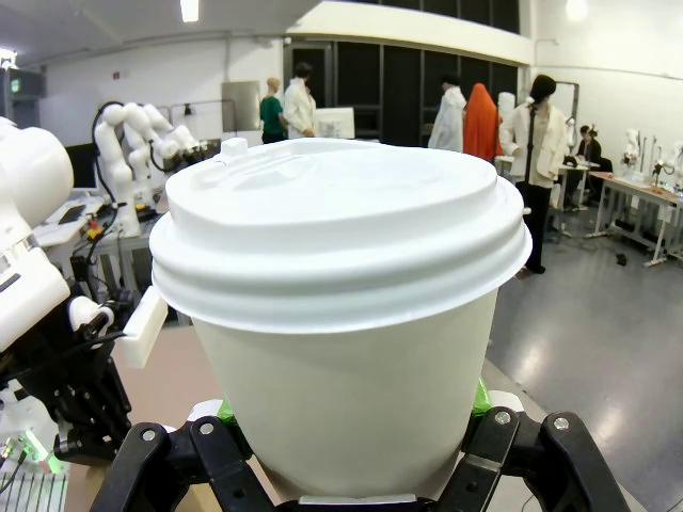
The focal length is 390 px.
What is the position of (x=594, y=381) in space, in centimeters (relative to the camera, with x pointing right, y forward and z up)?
(154.0, 193.6, -70.9)

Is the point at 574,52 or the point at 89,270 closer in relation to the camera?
the point at 89,270

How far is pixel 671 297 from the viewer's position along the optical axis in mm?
2740

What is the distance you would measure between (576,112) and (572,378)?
573.8cm

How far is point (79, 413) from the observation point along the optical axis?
23.7 centimetres

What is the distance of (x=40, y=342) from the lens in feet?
0.70

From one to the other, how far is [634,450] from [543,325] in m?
1.23

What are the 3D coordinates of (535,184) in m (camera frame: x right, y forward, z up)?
(1.550, 2.804, 0.644)

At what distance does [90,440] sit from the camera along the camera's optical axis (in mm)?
240

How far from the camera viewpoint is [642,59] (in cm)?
398.5

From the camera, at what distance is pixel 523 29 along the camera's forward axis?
20.315ft

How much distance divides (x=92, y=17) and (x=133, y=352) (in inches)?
176.93

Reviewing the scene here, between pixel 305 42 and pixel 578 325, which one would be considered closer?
pixel 578 325

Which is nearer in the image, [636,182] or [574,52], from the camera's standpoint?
[636,182]

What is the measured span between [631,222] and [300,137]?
14.205ft

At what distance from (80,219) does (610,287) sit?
4.27 meters

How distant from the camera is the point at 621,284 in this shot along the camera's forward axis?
3035mm

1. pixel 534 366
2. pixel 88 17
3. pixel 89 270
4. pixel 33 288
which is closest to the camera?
pixel 33 288

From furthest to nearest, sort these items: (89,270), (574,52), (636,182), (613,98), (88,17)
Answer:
1. (574,52)
2. (613,98)
3. (636,182)
4. (88,17)
5. (89,270)

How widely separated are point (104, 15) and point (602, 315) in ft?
18.20

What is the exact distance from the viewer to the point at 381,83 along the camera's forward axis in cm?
593.4

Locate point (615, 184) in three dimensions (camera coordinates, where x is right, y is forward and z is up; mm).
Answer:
(3076, 3543, 905)

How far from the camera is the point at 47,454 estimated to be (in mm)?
600
